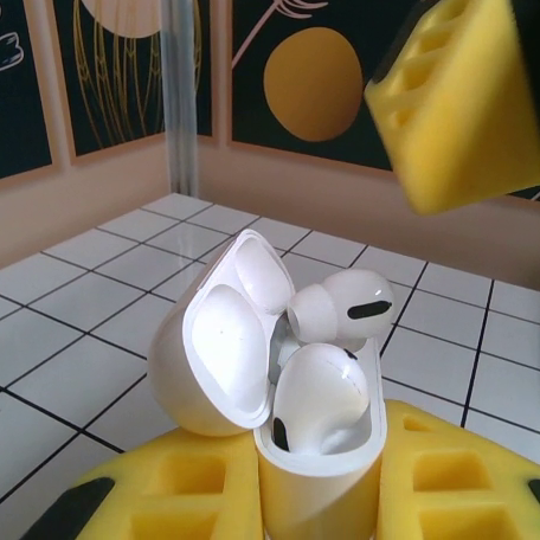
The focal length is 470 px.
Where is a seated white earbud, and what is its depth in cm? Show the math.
Pixel: (322, 389)
Edges: (274, 399), (368, 399)
Size in the image = 368 - 274 = 94 px
Physical size ≈ 1.6 cm
Distance = focal length · physical size / size in the image = 470 · 1.6 / 94 = 8.0 cm
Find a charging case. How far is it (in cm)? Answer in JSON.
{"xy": [222, 345], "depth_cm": 8.0}
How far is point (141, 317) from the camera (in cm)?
55.1
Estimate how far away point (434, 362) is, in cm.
52.0
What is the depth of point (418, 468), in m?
0.073
